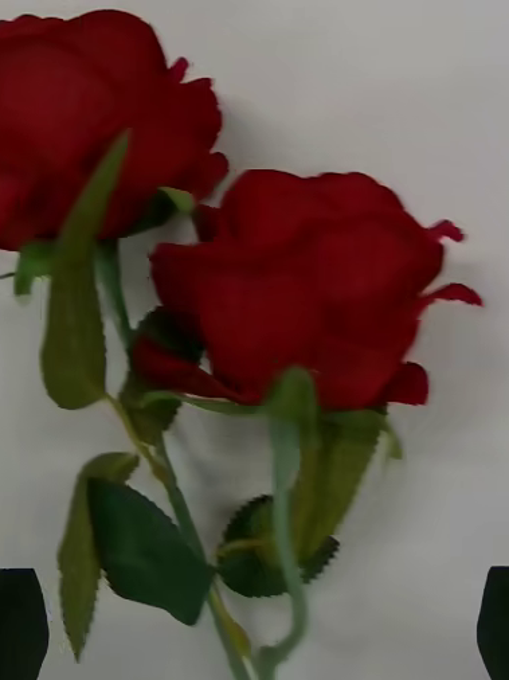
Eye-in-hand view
### Which is at less depth: the surface at column 486, row 139 or the surface at column 160, row 523? Answer in a sentence.
The surface at column 160, row 523 is closer to the camera.

### From where this photo was taken, how far away is the surface at column 141, row 305, in inches? A rough figure will do. Tell me briefly.
Around 8 in.

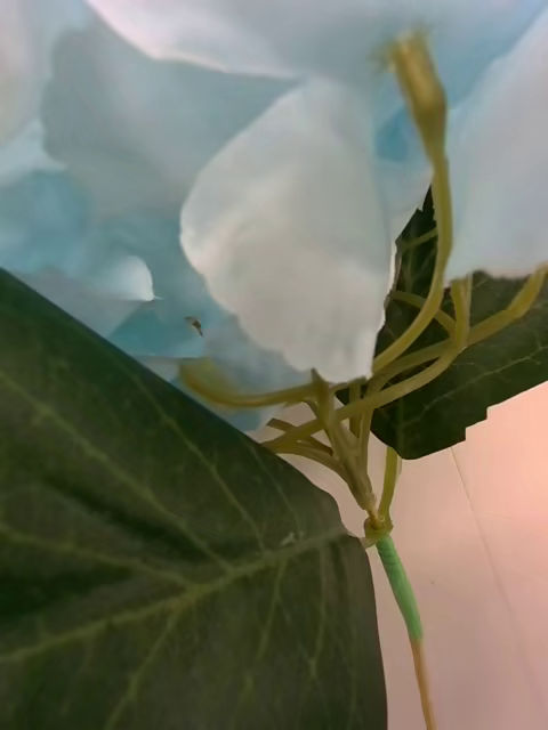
### Which is at less depth: the surface at column 505, row 672 or the surface at column 404, row 495? Answer in a sentence.
The surface at column 404, row 495 is closer to the camera.

### From where this photo was taken, how far away is the surface at column 403, row 650, in inches? A rough figure will do. Tell me briefly.
Around 6 in.

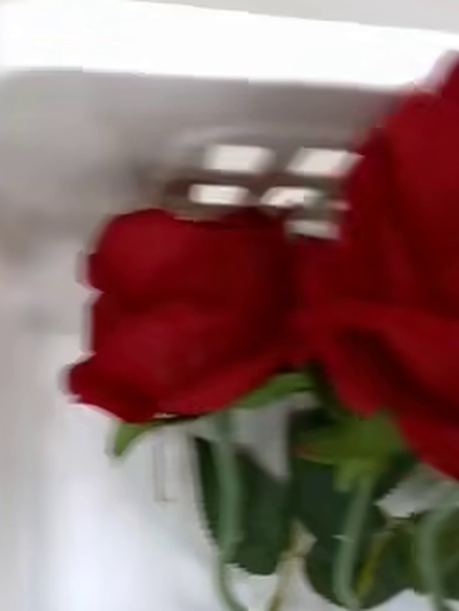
### Which is at less depth: the surface at column 337, row 42 or the surface at column 80, row 190? Answer in a sentence.
The surface at column 337, row 42 is closer to the camera.

### From where this photo was taken, how far away is the surface at column 297, row 126, in inches? A rough figure will do. Tell me briefly.
Around 7 in.

